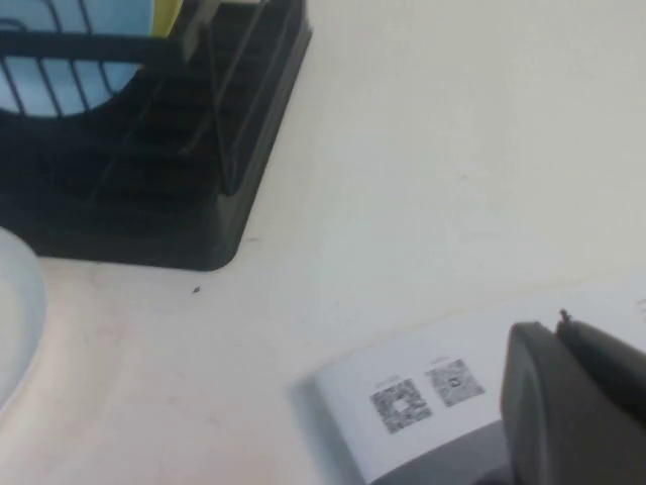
Tell me the distance between the surface at 150,190 and the surface at 453,75. Answer: 285 mm
I'd like the distance from the camera to the surface at 185,94. Answer: 397 mm
What's the camera depth reading for the surface at 453,75? Answer: 502 mm
How far away from the viewer does the surface at 539,104 sit? Answer: 468 mm
